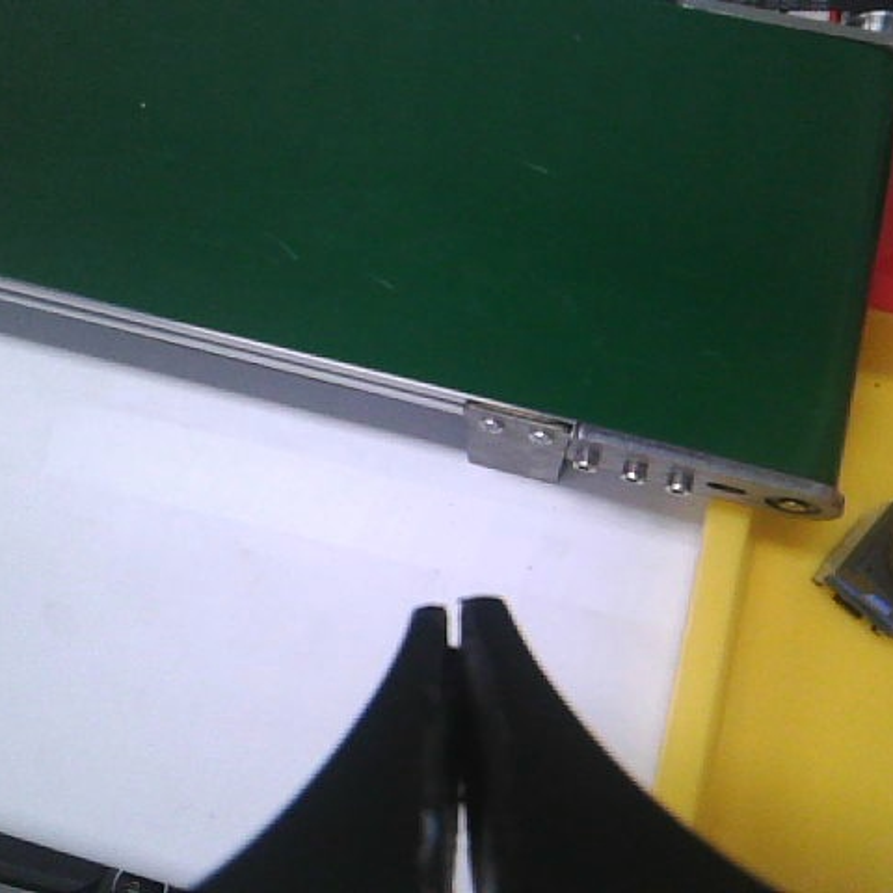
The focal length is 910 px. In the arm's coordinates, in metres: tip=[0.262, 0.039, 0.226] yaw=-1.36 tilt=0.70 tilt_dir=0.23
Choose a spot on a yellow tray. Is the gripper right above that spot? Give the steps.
Yellow tray: at (843, 758)
Where the gripper would land: (484, 722)
Gap right in the image ≈ 0.118 m
Gap up in the image ≈ -0.012 m
Image right, in the arm's axes = (cos(yaw), sin(yaw)) = (cos(-1.36), sin(-1.36)) = (0.209, -0.978)
Image up, in the arm's axes = (-sin(yaw), cos(yaw)) = (0.978, 0.209)
Move = gap right · image right + gap up · image up = 0.118 · (0.209, -0.978) + (-0.012) · (0.978, 0.209) = (0.013, -0.118) m
Goal = tip + move = (0.262, 0.039) + (0.013, -0.118) = (0.275, -0.079) m
Distance to move = √(0.013² + (-0.118)²) = 0.119 m
Lined up (within 0.02 m)? 0.119 ≥ 0.02, so no
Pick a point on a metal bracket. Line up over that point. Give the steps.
Metal bracket: at (518, 441)
Where the gripper would land: (484, 722)
Gap right in the image ≈ 0.013 m
Gap up in the image ≈ 0.084 m
Image right, in the arm's axes = (cos(yaw), sin(yaw)) = (cos(-1.36), sin(-1.36)) = (0.209, -0.978)
Image up, in the arm's axes = (-sin(yaw), cos(yaw)) = (0.978, 0.209)
Move = gap right · image right + gap up · image up = 0.013 · (0.209, -0.978) + 0.084 · (0.978, 0.209) = (0.085, 0.005) m
Goal = tip + move = (0.262, 0.039) + (0.085, 0.005) = (0.347, 0.044) m
Distance to move = √(0.085² + 0.005²) = 0.085 m
Already lined up (within 0.02 m)? 0.085 ≥ 0.02, so no
